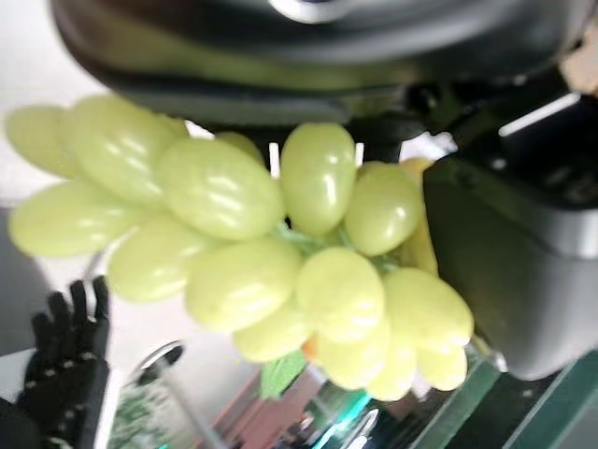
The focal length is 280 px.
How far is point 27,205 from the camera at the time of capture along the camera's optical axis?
67 mm

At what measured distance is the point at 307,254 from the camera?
0.262 feet

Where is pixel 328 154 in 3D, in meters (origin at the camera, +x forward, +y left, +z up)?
(0.064, -0.003, 0.018)

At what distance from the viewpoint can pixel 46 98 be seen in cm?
53.0

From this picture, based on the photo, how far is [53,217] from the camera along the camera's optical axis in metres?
0.064

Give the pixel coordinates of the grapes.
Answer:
(271,253)

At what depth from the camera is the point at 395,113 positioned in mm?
62

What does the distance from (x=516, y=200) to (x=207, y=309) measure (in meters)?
0.071

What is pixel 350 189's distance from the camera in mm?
72

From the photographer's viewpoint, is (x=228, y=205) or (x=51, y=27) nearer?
(x=228, y=205)

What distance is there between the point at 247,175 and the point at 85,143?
3.4cm

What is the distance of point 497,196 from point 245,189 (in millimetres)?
58

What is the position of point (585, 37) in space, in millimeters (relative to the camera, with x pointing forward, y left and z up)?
(58, -56, 40)

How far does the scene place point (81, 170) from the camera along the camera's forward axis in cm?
6.4

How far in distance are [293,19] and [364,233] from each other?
0.158 ft

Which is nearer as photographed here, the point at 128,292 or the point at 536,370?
the point at 128,292

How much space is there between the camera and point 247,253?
6.6 cm

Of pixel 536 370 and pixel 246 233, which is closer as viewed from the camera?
pixel 246 233
